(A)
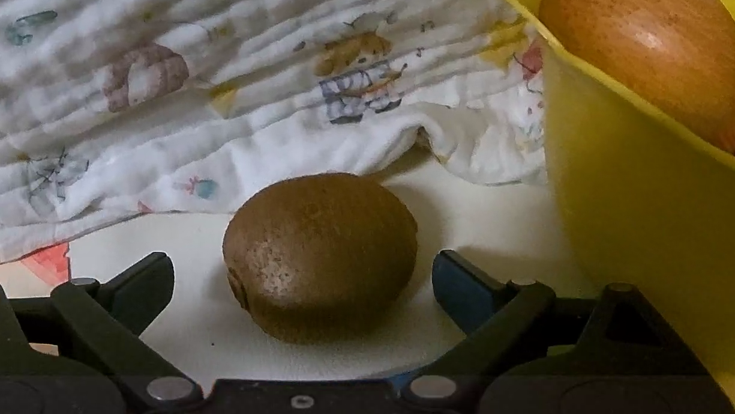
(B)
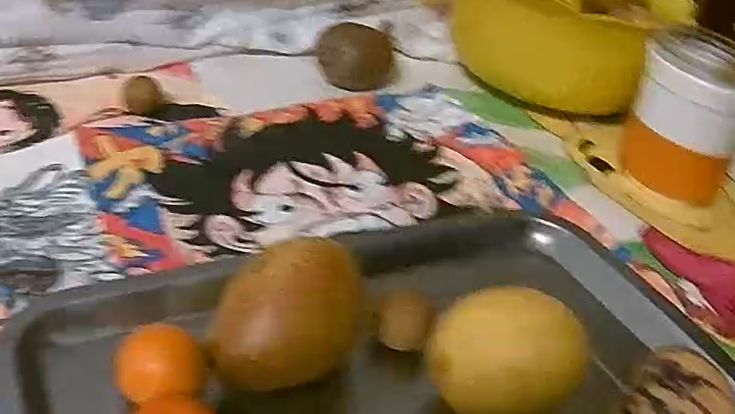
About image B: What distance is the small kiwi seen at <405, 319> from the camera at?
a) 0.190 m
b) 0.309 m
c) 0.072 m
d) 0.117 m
b
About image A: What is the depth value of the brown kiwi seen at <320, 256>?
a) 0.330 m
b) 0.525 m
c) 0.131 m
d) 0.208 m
c
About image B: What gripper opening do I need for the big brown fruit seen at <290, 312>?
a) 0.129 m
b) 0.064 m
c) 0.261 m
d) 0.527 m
b
